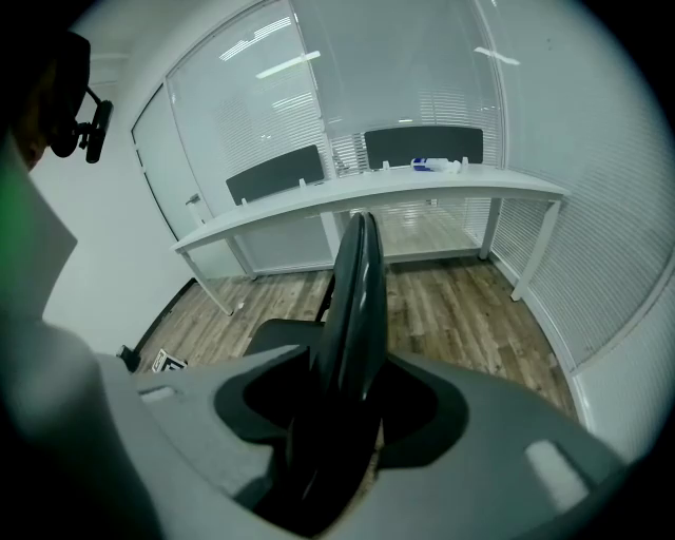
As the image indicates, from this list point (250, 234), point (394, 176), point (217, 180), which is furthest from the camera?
point (250, 234)

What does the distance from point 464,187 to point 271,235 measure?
1395 mm

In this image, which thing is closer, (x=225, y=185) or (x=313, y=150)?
(x=313, y=150)

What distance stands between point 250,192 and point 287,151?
16.72 inches

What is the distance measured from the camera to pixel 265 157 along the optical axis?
91.5 centimetres

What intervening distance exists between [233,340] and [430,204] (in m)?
1.792

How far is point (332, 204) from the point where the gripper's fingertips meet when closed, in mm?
513

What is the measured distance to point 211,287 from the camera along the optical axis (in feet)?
3.529

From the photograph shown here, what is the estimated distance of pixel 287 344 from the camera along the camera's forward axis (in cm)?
48.9

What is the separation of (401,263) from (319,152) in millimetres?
1047

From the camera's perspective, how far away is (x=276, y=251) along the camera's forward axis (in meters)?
1.456

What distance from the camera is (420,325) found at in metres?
0.837

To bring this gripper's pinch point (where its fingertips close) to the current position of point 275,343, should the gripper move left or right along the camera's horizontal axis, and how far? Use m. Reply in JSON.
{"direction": "left", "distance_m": 0.213}

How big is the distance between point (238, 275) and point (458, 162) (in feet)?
7.192

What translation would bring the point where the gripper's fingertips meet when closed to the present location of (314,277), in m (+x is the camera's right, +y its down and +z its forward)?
(-0.215, 0.018, 1.309)

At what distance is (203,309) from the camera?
1.396 m

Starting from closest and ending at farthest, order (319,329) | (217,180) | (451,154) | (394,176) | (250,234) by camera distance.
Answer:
(319,329) → (394,176) → (451,154) → (217,180) → (250,234)

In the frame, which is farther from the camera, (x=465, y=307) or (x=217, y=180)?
(x=217, y=180)

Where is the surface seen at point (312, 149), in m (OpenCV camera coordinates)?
(-0.168, -0.755, 0.848)

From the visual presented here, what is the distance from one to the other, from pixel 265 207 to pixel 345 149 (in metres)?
0.624

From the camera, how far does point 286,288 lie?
4.532 ft

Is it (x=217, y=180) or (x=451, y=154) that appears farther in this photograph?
(x=217, y=180)

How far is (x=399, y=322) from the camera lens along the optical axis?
892mm

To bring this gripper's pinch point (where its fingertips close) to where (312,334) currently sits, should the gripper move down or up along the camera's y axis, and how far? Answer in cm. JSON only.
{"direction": "down", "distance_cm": 16.3}

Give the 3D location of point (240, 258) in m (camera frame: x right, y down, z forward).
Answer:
(-1.019, -0.115, 1.493)

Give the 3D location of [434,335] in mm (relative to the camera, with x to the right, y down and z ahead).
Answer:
(516, 361, 762)

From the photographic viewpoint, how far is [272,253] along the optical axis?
58.17 inches
